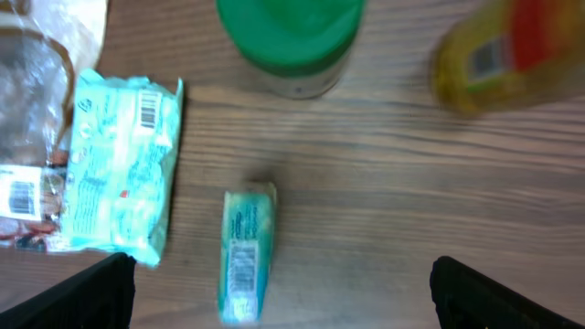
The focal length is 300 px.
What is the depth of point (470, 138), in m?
0.20
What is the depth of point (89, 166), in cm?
20.2
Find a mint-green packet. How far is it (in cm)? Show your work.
Location: (126, 114)
Edge pixels: (68, 162), (173, 174)
Apparent span = √((173 - 68)² + (174 - 162)²) = 106 px
Physical span ≈ 7.3 cm
Distance from the camera = focal length · physical span / apparent span = 300 · 7.3 / 106 = 20.7 cm
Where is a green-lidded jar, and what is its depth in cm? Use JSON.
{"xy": [293, 35], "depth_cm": 12.6}
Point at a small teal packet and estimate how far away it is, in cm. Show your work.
Location: (250, 202)
Edge pixels: (222, 251), (271, 255)
Apparent span = √((271 - 222)² + (255 - 251)²) = 49 px
Physical span ≈ 2.9 cm
Distance from the camera = focal length · physical span / apparent span = 300 · 2.9 / 49 = 17.8 cm
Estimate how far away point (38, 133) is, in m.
0.20
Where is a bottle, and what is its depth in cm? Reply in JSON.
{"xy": [508, 64], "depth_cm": 12.9}
